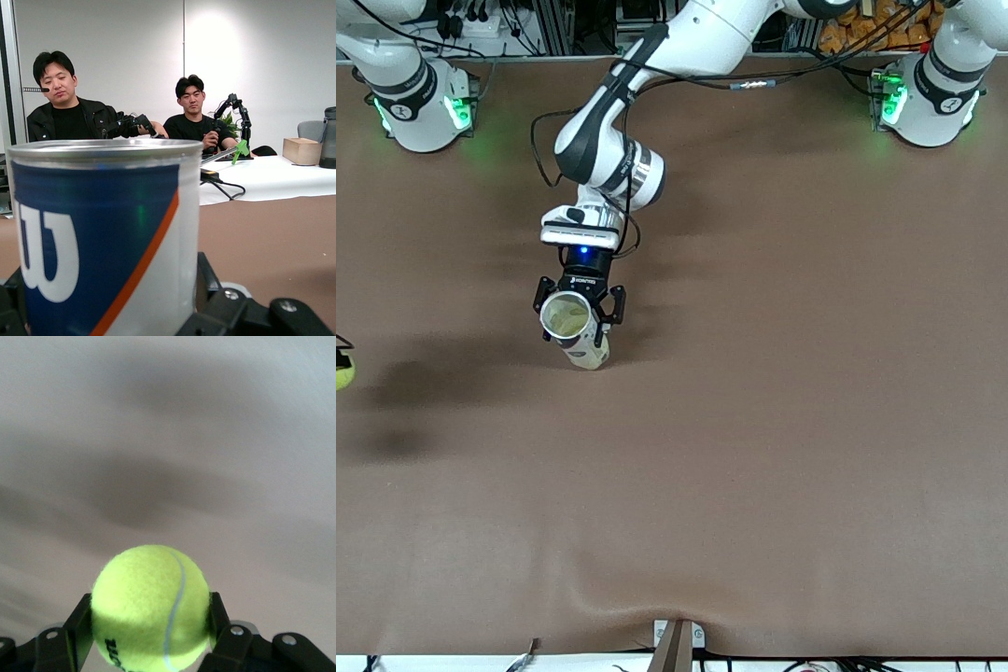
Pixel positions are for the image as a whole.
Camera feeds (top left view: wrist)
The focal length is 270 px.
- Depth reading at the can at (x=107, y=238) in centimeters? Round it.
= 9
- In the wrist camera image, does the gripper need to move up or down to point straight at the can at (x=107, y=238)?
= up
